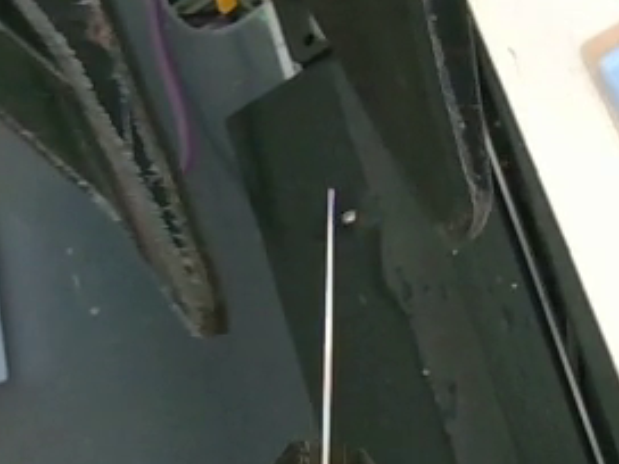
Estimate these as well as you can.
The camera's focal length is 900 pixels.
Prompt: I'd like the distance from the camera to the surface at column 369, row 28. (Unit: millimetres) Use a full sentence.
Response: The z-distance from the camera to the surface at column 369, row 28 is 150 mm.

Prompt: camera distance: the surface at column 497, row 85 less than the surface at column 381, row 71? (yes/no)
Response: no

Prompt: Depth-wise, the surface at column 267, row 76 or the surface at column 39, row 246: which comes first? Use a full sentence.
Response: The surface at column 267, row 76 and the surface at column 39, row 246 differ in depth, and the closer of them is the surface at column 267, row 76.

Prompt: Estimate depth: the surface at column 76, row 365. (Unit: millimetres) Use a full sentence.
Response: Measured from the camera, the surface at column 76, row 365 is 572 mm away.

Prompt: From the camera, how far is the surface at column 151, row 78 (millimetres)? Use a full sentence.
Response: From the viewpoint of this photo, the surface at column 151, row 78 is 558 mm away.

